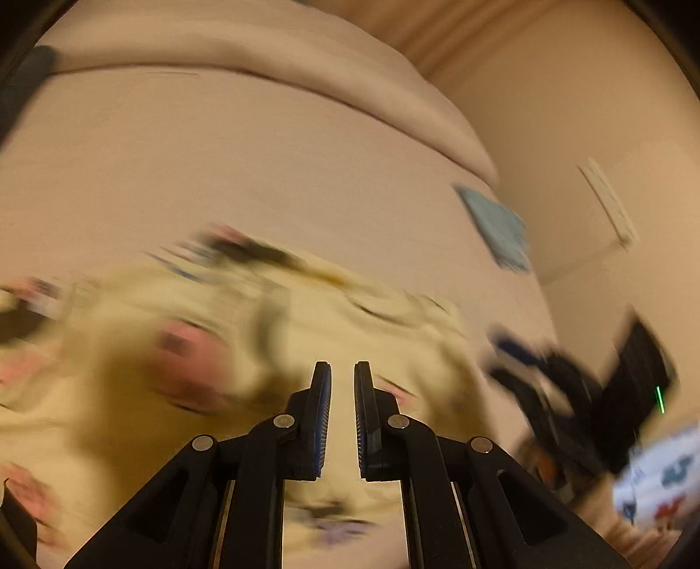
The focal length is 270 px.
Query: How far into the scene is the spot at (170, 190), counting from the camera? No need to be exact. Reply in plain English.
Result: 0.17 metres or so.
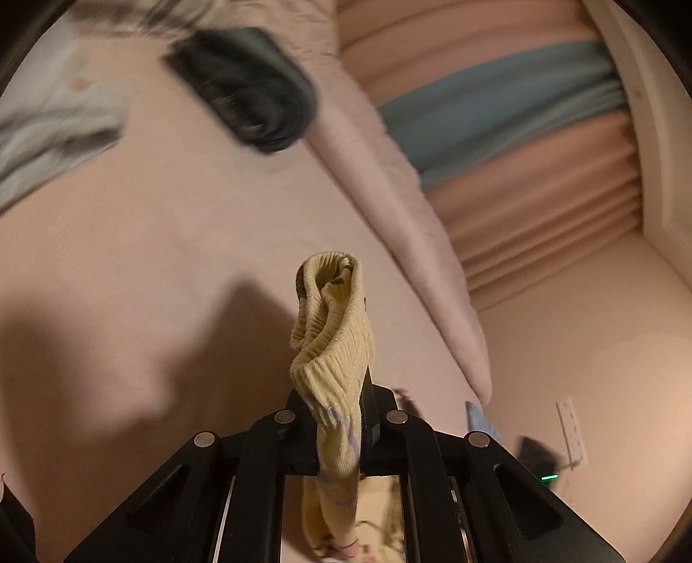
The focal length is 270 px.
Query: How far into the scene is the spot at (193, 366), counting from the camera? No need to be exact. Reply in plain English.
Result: 0.14 metres or so.
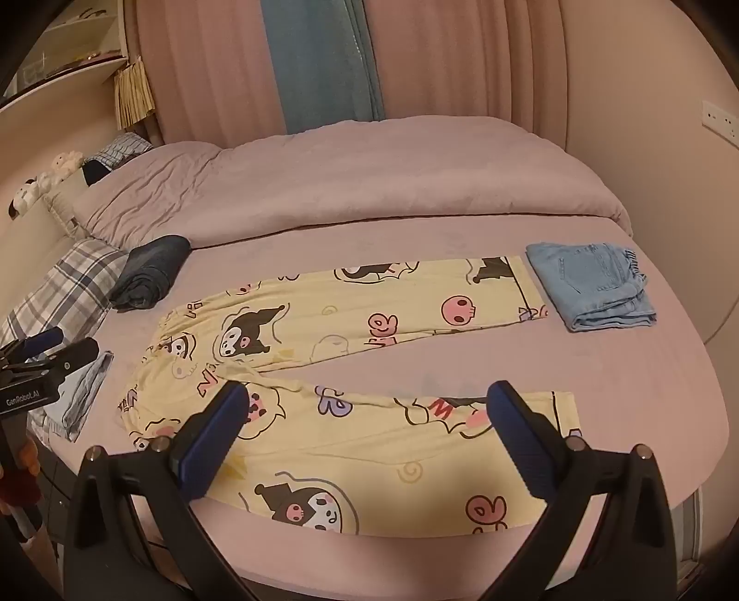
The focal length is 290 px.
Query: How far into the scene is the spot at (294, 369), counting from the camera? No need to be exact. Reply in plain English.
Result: 0.38 metres or so.
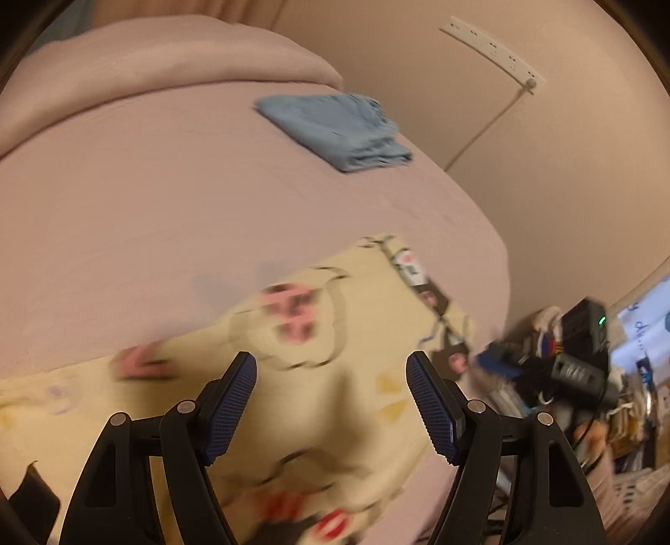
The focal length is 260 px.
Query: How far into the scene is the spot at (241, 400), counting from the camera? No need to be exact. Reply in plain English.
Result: 0.09 metres or so.
